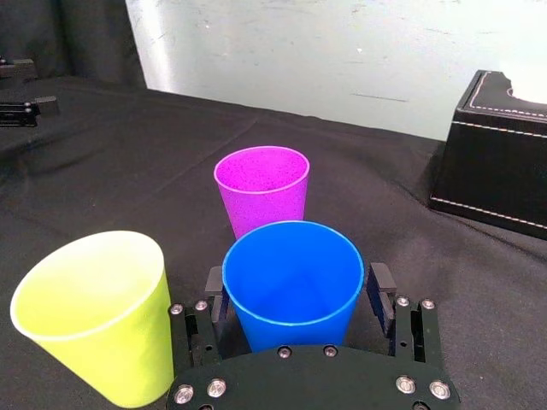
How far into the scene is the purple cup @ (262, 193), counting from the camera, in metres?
0.194 m
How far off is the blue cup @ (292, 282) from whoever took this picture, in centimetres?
19.6 cm
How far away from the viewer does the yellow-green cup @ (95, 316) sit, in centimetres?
18.4 cm
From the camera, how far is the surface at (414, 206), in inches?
12.4 in
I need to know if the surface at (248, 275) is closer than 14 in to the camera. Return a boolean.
true
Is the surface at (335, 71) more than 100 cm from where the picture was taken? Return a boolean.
false
